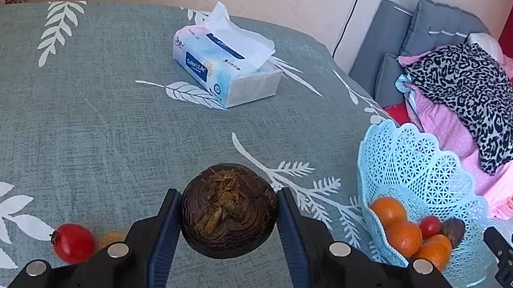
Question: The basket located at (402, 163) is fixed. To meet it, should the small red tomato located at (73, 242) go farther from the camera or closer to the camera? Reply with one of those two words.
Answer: Farther

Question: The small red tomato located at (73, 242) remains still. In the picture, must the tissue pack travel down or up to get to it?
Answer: Down

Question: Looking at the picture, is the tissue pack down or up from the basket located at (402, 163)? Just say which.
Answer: Up

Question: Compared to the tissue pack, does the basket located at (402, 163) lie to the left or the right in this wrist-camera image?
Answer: Right

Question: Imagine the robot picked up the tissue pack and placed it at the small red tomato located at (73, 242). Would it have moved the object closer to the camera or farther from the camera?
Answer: Closer

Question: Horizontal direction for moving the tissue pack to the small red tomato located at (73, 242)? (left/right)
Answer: Left

